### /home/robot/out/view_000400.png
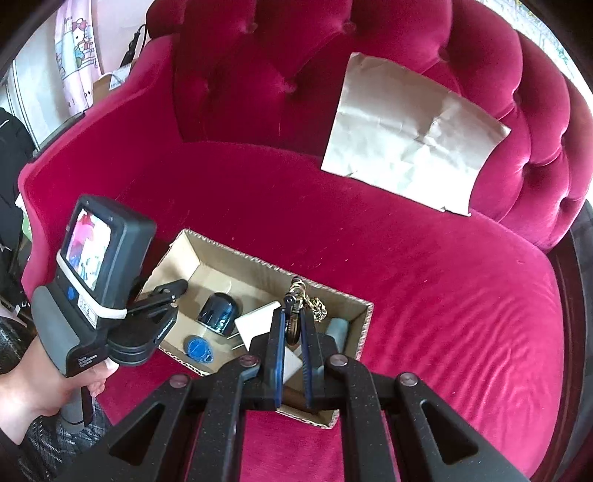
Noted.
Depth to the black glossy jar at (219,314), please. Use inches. Roughly 8.6 in from the viewpoint.
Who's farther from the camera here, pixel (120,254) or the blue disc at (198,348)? The blue disc at (198,348) is the farther one.
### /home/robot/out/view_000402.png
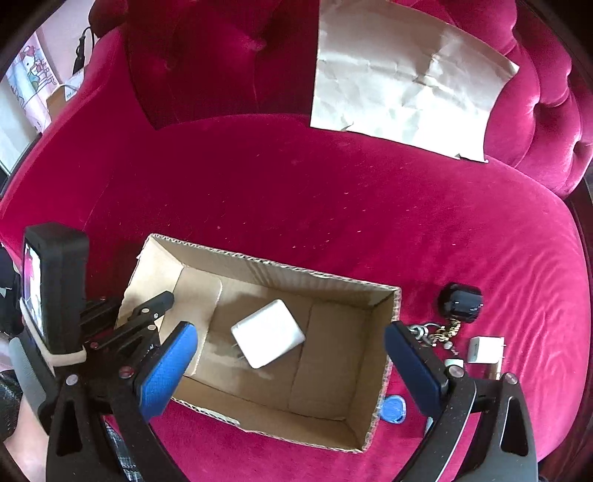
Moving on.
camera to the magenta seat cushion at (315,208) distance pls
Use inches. I'd estimate 9.7 in.
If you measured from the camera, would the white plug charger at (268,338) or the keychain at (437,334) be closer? The closer one is the white plug charger.
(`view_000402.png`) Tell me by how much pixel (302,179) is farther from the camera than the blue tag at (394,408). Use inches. Approximately 4.1 in.
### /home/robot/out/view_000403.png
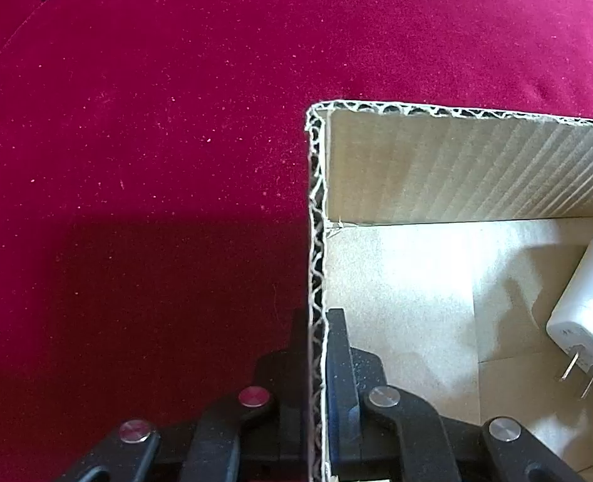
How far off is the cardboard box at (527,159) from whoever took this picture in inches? That's 4.4 in.
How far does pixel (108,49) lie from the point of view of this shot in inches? About 10.0 in from the camera.
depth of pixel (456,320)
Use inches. The camera is 5.7 in from pixel (456,320).
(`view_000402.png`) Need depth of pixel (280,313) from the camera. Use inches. It's about 6.2 in away.
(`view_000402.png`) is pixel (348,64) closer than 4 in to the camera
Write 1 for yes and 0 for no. 0
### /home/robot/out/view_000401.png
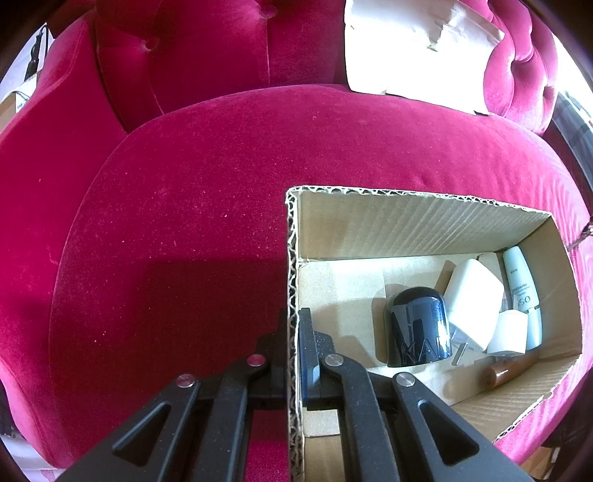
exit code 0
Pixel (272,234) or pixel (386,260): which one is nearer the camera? Pixel (386,260).
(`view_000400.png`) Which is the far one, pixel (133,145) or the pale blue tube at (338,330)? Pixel (133,145), I'd say.
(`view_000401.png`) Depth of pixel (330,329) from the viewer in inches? About 5.8 in from the camera.
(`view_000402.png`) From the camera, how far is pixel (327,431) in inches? Its depth is about 5.2 in.
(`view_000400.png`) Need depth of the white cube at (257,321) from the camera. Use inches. About 8.6 in from the camera.
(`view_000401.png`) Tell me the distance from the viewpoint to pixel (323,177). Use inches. Its depth is about 8.6 in.
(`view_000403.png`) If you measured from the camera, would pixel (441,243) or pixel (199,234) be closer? Pretty sure it's pixel (441,243).
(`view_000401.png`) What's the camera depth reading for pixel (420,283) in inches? It's roughly 6.1 in from the lens.
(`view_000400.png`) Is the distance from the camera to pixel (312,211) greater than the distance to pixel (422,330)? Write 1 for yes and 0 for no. 1
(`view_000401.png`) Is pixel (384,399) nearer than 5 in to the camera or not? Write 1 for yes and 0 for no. 1
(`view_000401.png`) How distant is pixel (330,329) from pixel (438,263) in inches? Roughly 4.0 in.
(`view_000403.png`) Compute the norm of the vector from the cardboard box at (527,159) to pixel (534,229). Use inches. Just about 2.1 in.
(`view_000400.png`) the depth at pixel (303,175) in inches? The camera is 14.8 in from pixel (303,175).
